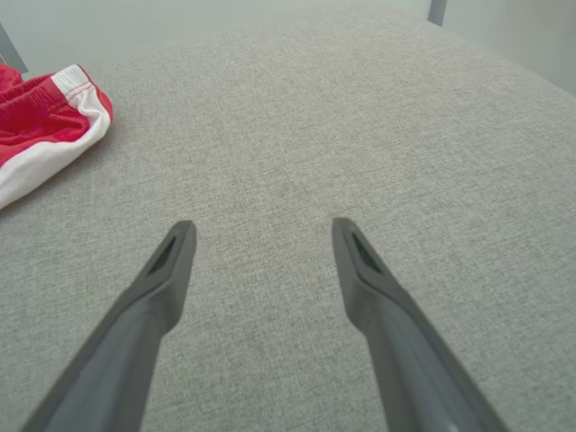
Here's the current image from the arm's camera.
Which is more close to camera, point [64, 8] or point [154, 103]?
point [154, 103]
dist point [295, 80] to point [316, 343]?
208 millimeters
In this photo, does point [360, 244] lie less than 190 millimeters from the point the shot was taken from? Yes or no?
yes
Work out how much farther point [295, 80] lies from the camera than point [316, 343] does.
128 millimeters
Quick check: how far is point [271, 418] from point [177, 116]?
202 millimeters
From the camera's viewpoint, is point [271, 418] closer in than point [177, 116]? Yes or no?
yes
